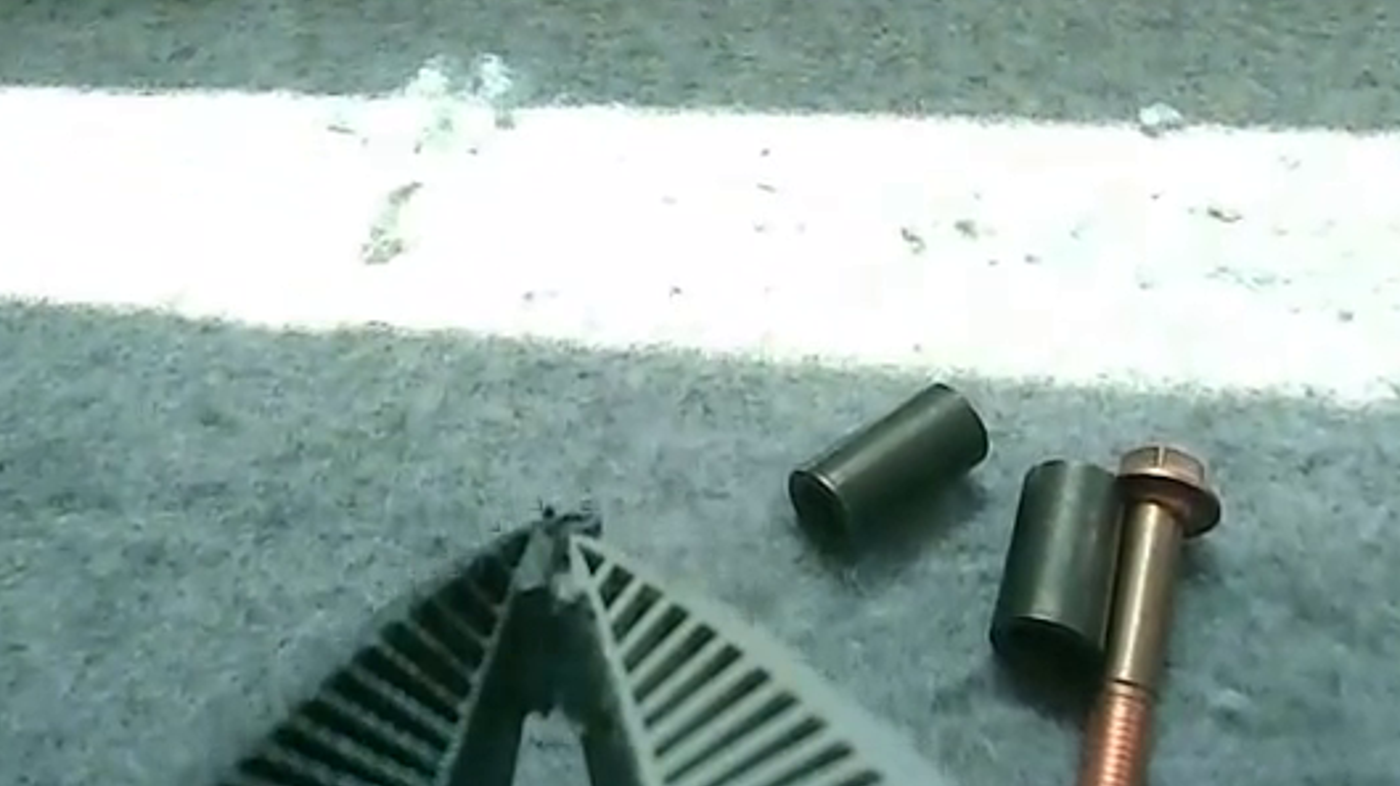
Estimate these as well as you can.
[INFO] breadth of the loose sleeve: 1.6 cm
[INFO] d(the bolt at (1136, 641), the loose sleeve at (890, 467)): 4.8 cm
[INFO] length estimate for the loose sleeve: 3.7 cm
